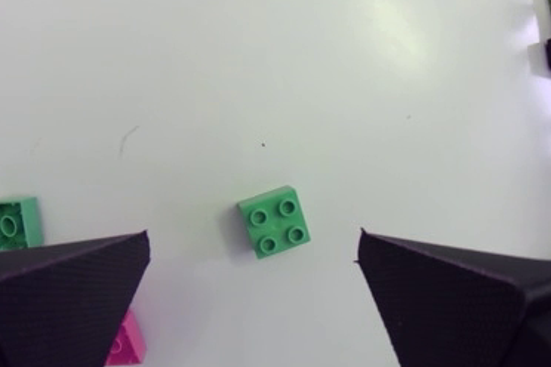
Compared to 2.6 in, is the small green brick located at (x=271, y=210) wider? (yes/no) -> No
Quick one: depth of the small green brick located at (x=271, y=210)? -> 18 cm
